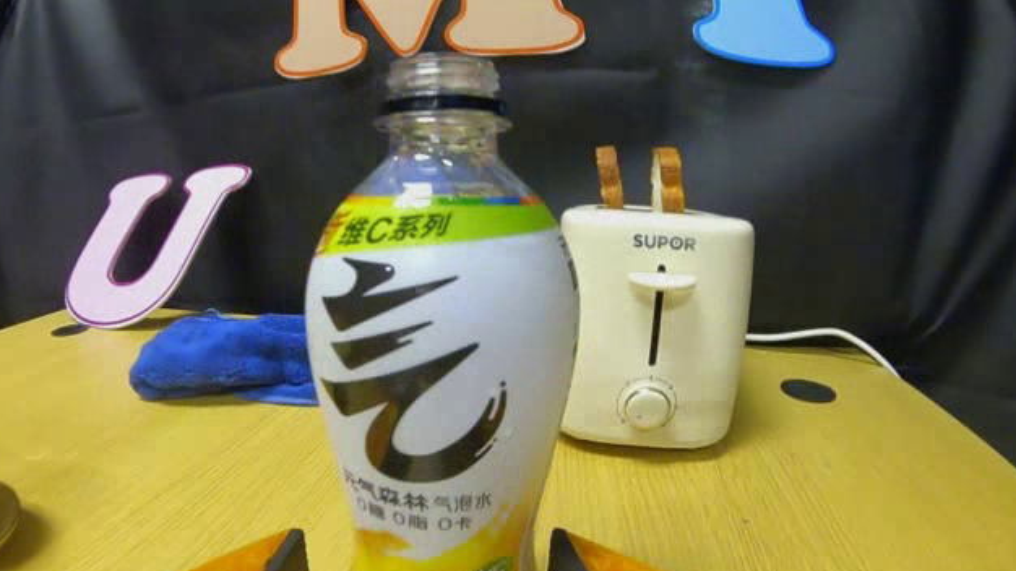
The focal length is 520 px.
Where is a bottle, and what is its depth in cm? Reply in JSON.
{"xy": [437, 287], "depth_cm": 9.4}
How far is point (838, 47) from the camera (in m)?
0.36
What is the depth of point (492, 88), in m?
0.11
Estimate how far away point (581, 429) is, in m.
0.34
